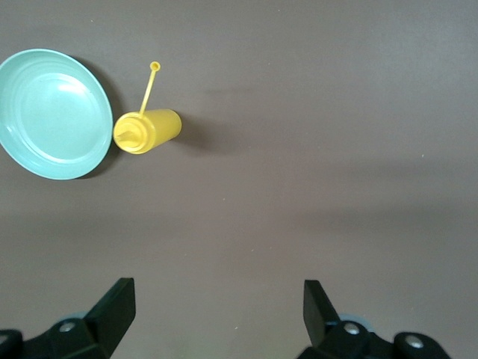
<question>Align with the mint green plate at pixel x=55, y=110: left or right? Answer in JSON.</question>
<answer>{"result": "left"}</answer>
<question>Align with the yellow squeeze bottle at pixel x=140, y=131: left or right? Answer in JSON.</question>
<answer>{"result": "left"}</answer>
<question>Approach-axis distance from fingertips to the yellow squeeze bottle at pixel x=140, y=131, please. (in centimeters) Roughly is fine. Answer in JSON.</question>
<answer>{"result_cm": 17}</answer>
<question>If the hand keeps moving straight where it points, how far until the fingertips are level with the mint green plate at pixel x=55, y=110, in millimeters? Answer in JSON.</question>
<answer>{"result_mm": 317}</answer>
